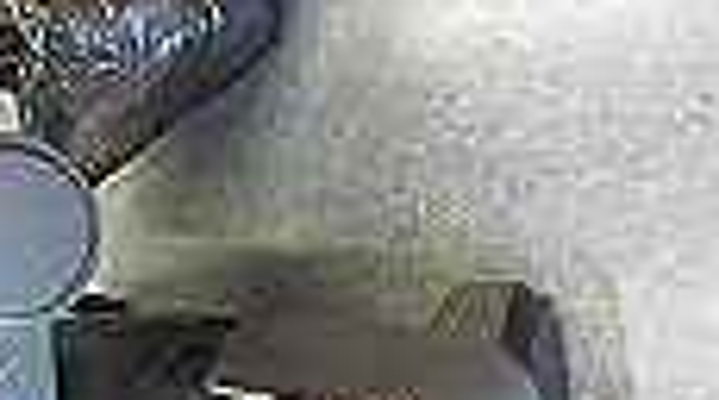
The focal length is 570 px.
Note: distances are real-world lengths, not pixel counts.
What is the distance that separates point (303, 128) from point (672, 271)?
0.373 meters

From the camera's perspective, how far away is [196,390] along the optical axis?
349 mm

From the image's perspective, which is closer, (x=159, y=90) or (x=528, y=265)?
(x=528, y=265)

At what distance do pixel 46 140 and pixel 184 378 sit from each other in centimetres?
29.1

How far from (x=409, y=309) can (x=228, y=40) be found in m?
0.323

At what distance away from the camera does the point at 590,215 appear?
46.6cm

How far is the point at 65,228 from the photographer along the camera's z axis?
33.6cm

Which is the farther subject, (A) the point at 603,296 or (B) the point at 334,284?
(B) the point at 334,284

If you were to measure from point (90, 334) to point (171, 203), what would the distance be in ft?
0.864

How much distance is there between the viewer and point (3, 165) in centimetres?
31.5

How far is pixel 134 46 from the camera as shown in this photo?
0.506 meters

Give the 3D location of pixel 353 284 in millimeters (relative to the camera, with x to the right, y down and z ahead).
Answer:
(-7, 88, 591)

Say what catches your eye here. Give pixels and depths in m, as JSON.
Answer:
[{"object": "trash bag", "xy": [153, 21], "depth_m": 0.506}]

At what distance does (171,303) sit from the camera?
0.743 m

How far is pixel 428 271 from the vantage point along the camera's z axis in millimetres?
545

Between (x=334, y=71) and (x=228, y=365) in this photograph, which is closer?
(x=228, y=365)

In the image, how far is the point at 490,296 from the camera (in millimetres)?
422

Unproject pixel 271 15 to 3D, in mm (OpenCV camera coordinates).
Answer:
(-93, -196, 589)
